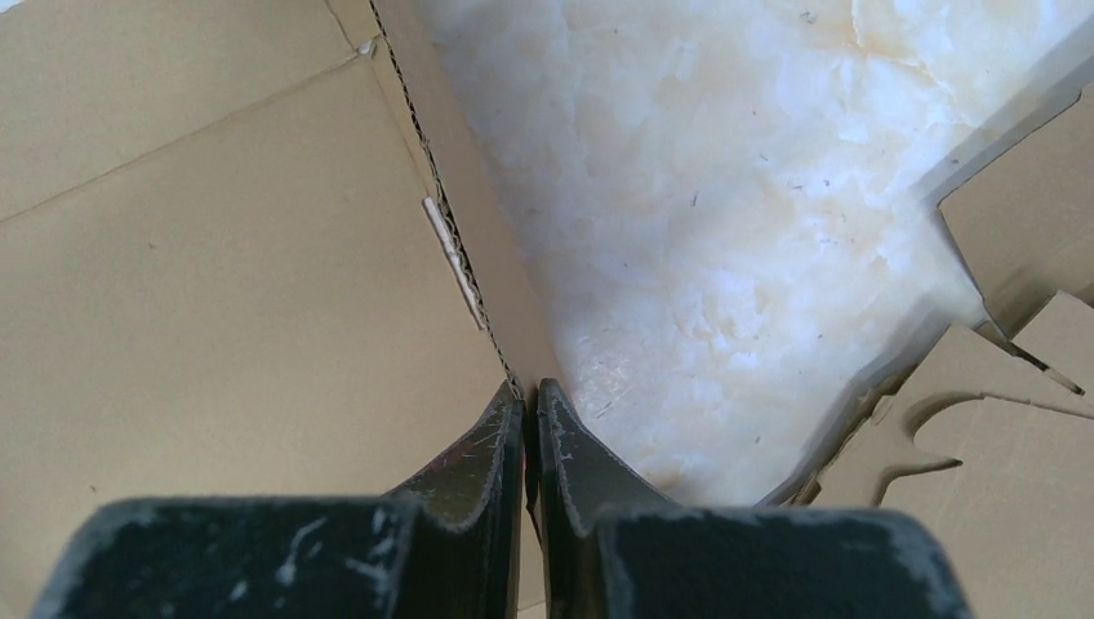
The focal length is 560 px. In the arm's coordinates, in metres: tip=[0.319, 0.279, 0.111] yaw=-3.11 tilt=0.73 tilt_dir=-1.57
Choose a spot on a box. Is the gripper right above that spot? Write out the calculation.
Box: at (259, 265)
Going straight down, the gripper lands at: (529, 330)
Error right in the picture ≈ -0.115 m
Error up in the picture ≈ 0.028 m
Picture right, in the arm's axes = (cos(yaw), sin(yaw)) = (cos(-3.11), sin(-3.11)) = (-1.000, -0.032)
Picture up, in the arm's axes = (-sin(yaw), cos(yaw)) = (0.032, -1.000)
Move = error right × picture right + error up × picture up = -0.115 × (-1.000, -0.032) + 0.028 × (0.032, -1.000) = (0.116, -0.024) m
New position = tip + move = (0.319, 0.279) + (0.116, -0.024) = (0.435, 0.255) m
Distance to move = √(0.116² + (-0.024)²) = 0.118 m
Lined up (within 0.02 m)? 0.118 ≥ 0.02, so no
